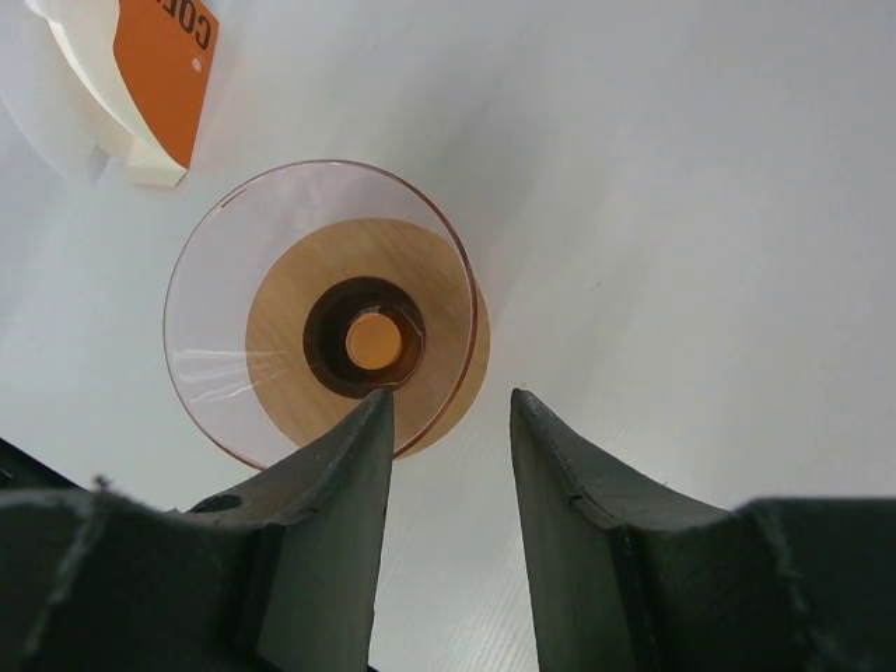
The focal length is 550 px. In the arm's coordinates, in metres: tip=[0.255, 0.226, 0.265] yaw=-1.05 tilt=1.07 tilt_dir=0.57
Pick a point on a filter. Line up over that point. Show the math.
Filter: pixel (322, 290)
Where the gripper would land: (488, 424)
Offset right in the image: about -0.074 m
Offset up in the image: about 0.062 m
Image right, in the arm's axes = (cos(yaw), sin(yaw)) = (cos(-1.05), sin(-1.05)) = (0.498, -0.867)
Image up, in the arm's axes = (-sin(yaw), cos(yaw)) = (0.867, 0.498)
Move = offset right * image right + offset up * image up = -0.074 * (0.498, -0.867) + 0.062 * (0.867, 0.498) = (0.017, 0.095) m
Target = tip + move = (0.255, 0.226) + (0.017, 0.095) = (0.272, 0.321) m
Distance to move = sqrt(0.017^2 + 0.095^2) = 0.097 m
Lined up before the move (within 0.02 m)? 0.097 >= 0.02, so no
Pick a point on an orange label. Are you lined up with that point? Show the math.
Orange label: pixel (165, 38)
Where the gripper would land: (488, 424)
Offset right in the image: about -0.227 m
Offset up in the image: about 0.277 m
Image right, in the arm's axes = (cos(yaw), sin(yaw)) = (cos(-1.05), sin(-1.05)) = (0.498, -0.867)
Image up, in the arm's axes = (-sin(yaw), cos(yaw)) = (0.867, 0.498)
Move = offset right * image right + offset up * image up = -0.227 * (0.498, -0.867) + 0.277 * (0.867, 0.498) = (0.127, 0.335) m
Target = tip + move = (0.255, 0.226) + (0.127, 0.335) = (0.382, 0.561) m
Distance to move = sqrt(0.127^2 + 0.335^2) = 0.358 m
Lined up (within 0.02 m)? 0.358 >= 0.02, so no
